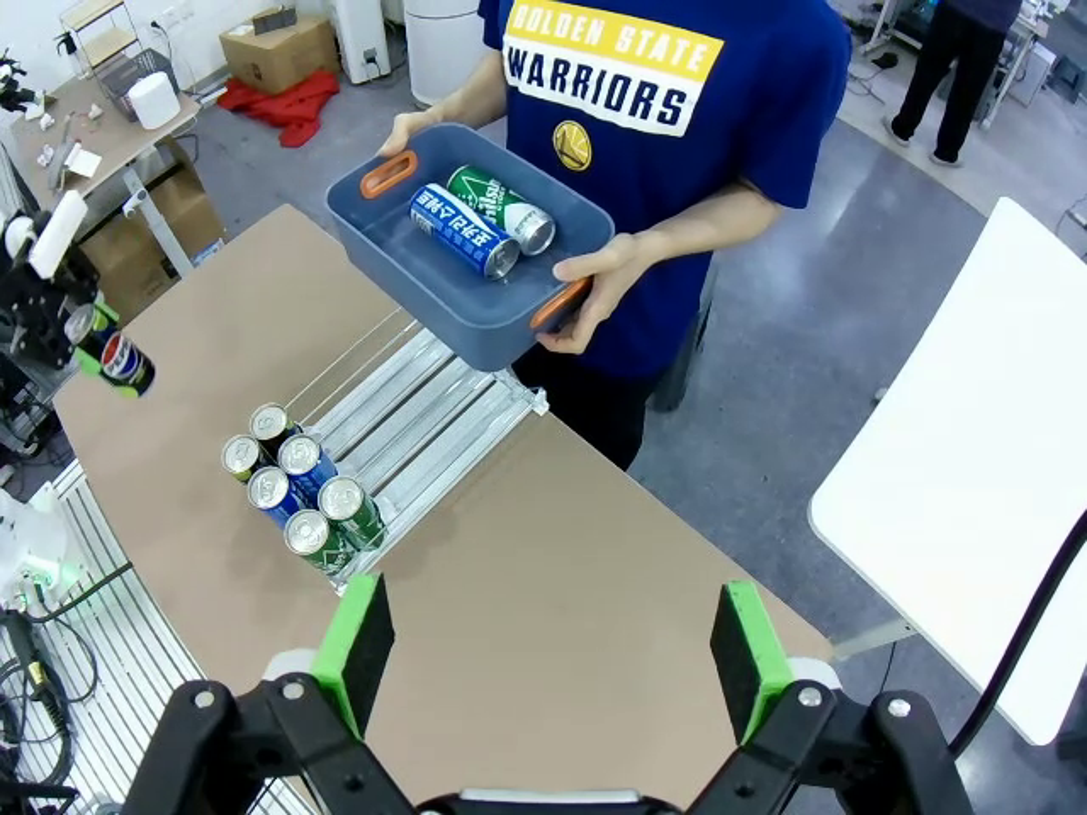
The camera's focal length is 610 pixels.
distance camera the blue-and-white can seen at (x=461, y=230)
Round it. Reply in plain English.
The blue-and-white can seen at (x=461, y=230) is at a depth of 62 centimetres.
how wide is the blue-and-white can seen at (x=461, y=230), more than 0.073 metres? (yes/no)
no
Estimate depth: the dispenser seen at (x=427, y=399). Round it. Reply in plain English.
The distance between the lens and the dispenser seen at (x=427, y=399) is 86 centimetres.
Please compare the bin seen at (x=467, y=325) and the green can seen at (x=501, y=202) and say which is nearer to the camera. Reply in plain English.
The bin seen at (x=467, y=325) and the green can seen at (x=501, y=202) differ in depth, and the closer of them is the bin.
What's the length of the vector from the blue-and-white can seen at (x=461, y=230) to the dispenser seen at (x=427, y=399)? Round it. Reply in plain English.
The Euclidean distance from the blue-and-white can seen at (x=461, y=230) to the dispenser seen at (x=427, y=399) measures 30 centimetres.
